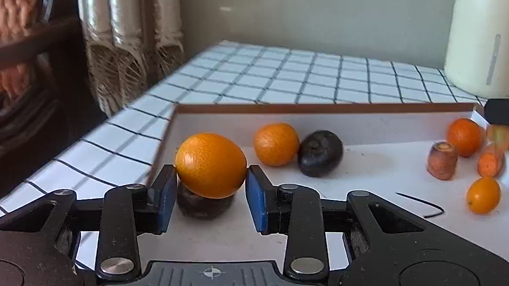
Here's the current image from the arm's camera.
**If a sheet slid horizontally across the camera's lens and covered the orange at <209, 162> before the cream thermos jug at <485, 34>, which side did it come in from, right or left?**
left

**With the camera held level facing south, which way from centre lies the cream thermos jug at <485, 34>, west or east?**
west

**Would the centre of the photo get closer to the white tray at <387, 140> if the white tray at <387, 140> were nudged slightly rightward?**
no

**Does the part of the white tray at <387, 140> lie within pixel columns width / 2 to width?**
yes

